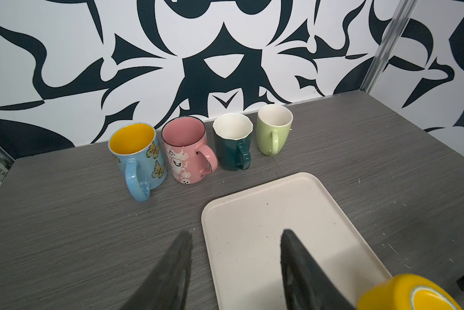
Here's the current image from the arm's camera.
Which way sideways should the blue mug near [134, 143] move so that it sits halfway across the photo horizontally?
right

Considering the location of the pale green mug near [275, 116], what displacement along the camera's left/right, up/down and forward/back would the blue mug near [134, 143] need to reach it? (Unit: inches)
right by 12.4; up by 2.4; forward by 3.2

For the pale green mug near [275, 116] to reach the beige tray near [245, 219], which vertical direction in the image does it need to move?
down

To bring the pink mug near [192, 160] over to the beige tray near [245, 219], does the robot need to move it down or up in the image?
down

